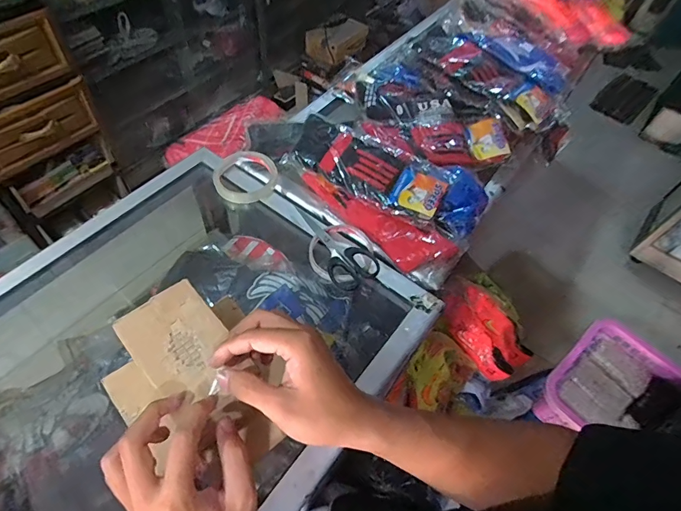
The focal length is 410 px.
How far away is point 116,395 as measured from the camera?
41.3cm

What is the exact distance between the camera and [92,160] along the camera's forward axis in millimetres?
1553

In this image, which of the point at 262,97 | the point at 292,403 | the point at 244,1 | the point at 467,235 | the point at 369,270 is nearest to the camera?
the point at 292,403

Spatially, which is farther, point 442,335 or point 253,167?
point 442,335

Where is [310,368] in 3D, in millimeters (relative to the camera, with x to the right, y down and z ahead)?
(-25, 91, 326)

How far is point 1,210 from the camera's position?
1.317 m

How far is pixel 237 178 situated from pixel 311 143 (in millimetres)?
126

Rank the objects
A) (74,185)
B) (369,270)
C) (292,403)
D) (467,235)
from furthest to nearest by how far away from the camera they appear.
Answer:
(74,185), (467,235), (369,270), (292,403)

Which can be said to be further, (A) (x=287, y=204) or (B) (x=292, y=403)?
(A) (x=287, y=204)

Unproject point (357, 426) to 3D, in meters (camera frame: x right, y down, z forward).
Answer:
(0.013, 0.139, 0.331)

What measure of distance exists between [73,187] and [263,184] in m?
1.319

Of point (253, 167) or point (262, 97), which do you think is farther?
point (262, 97)

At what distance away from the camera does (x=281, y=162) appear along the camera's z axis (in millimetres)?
623

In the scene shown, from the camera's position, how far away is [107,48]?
1545 millimetres

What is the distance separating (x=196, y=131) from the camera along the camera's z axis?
1925 mm

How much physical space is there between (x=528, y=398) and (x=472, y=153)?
3.431 ft

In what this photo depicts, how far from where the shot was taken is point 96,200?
64.31 inches

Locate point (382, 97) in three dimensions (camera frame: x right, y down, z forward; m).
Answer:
(0.071, -0.275, 0.712)

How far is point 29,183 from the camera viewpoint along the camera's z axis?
136.3 cm

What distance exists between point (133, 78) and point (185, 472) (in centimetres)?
192.1

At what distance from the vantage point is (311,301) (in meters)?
0.561

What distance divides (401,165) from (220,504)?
48.1cm

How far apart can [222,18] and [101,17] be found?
0.603 metres
